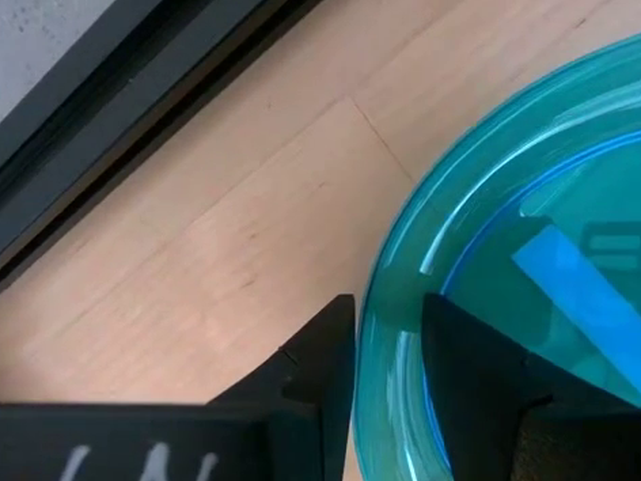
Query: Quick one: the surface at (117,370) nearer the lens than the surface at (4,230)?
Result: nope
